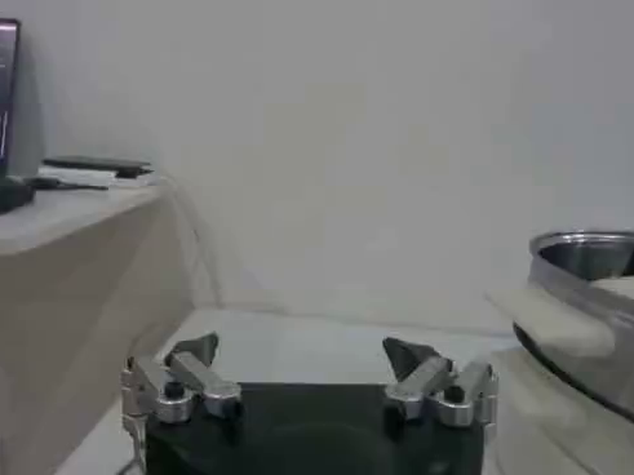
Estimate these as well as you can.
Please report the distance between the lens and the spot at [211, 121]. About 65.9 cm
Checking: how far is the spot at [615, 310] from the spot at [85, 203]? About 53.3 cm
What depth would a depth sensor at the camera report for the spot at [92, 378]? About 76.4 cm
